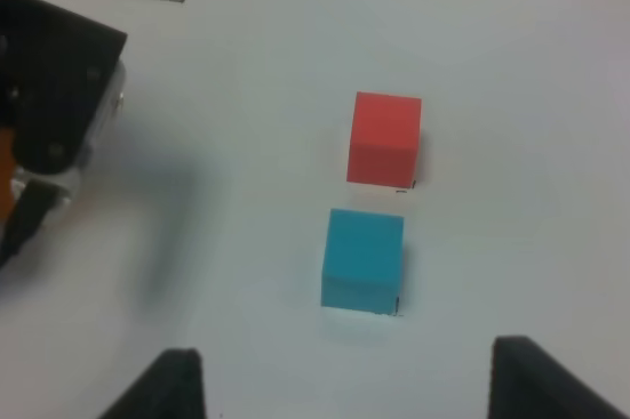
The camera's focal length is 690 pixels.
Q: Width across the blue block at (363, 263), please. I need it in millimeters.
A: About 40 mm.
Q: The red block at (385, 131) — how wide is it in reality, in millimeters?
A: About 40 mm.
Q: How far away does the blue block at (363, 263) sit from the point where this was shot, in millimeters?
A: About 367 mm.
